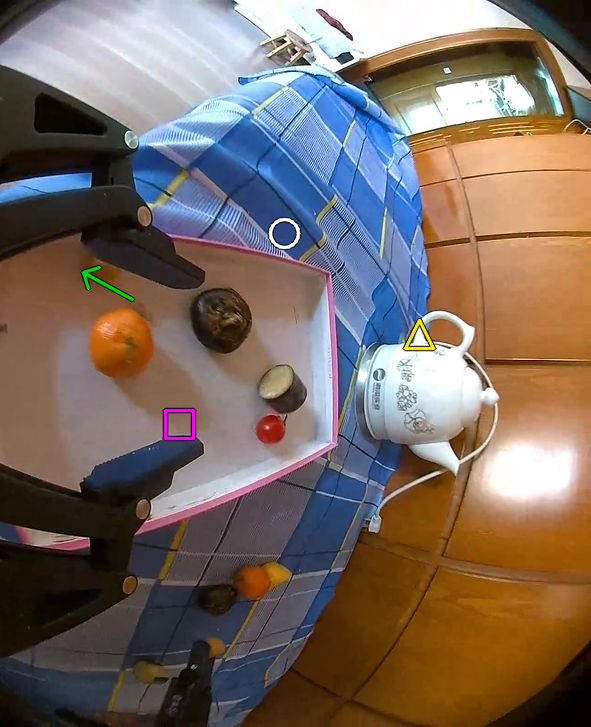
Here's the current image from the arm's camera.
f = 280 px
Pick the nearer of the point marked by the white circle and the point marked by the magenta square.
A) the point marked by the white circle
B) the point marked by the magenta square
B
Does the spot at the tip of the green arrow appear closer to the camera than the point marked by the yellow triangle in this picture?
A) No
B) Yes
B
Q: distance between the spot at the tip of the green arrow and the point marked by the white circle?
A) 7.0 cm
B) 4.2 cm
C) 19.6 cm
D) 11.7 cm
C
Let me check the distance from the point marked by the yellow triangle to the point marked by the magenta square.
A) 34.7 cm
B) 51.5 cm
A
